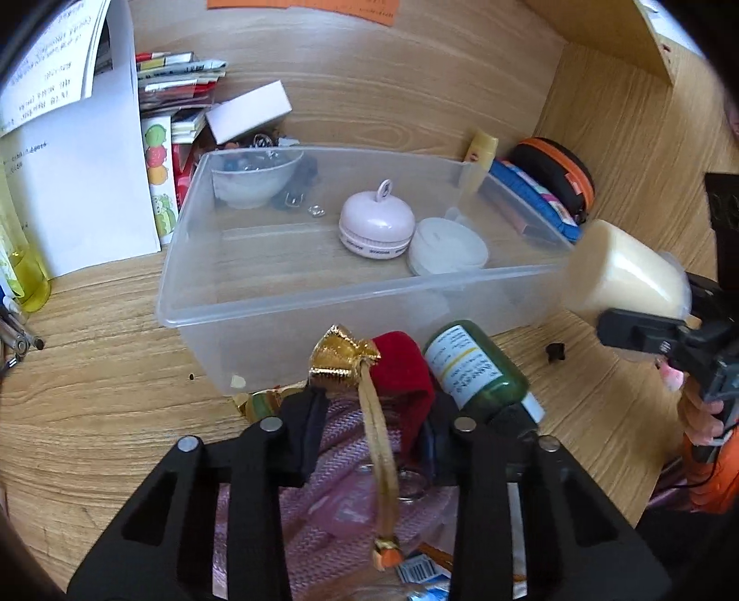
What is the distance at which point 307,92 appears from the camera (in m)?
0.251

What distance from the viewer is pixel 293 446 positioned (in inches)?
2.80

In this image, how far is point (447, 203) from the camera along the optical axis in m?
0.289

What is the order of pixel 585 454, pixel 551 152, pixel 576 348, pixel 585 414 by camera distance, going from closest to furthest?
pixel 585 454 → pixel 585 414 → pixel 576 348 → pixel 551 152

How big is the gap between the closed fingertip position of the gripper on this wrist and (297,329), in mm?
44

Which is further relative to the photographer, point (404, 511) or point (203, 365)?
point (203, 365)

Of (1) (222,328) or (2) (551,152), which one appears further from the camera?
(2) (551,152)

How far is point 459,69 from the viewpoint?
0.279 metres

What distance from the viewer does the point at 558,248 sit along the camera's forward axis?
0.617 feet

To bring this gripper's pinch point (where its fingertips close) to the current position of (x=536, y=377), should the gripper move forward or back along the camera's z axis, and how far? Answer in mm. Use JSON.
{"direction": "forward", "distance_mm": 53}

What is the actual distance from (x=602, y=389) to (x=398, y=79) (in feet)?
1.333

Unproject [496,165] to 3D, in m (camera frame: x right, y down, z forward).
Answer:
(0.192, -0.201, 0.366)

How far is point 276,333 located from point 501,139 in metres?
0.480

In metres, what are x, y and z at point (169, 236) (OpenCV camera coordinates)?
(-0.171, -0.053, 0.194)

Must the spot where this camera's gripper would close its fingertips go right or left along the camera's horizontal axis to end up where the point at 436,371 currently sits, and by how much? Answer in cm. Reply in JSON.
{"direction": "right", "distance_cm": 3.5}

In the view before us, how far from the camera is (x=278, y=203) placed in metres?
0.238

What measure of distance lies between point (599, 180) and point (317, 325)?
0.471 meters

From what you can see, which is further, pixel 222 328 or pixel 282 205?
pixel 282 205

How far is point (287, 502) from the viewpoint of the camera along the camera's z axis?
0.264 feet

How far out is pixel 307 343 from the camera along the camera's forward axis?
4.57 inches

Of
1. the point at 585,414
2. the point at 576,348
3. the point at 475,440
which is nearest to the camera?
the point at 475,440

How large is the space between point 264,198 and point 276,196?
11 mm

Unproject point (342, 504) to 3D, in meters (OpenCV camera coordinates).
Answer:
(-0.009, 0.073, 0.081)

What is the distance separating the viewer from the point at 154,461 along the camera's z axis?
0.307ft

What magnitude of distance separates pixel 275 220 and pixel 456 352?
0.194 meters

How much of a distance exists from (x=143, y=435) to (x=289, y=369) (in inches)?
3.68

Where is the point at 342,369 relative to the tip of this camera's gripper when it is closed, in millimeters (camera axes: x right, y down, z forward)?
(-9, -11, -37)
